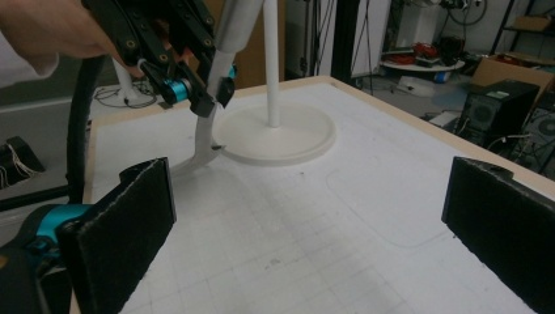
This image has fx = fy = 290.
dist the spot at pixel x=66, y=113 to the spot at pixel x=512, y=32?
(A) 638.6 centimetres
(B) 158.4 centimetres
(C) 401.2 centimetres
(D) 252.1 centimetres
C
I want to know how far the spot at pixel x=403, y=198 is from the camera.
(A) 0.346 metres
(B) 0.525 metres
A
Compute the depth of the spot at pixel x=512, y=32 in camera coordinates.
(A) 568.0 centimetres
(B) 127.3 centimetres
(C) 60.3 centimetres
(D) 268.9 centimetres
D
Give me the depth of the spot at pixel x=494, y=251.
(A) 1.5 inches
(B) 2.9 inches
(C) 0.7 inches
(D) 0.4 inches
B
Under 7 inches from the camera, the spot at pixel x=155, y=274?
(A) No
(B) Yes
A
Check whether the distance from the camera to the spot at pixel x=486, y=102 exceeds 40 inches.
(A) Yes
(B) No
A
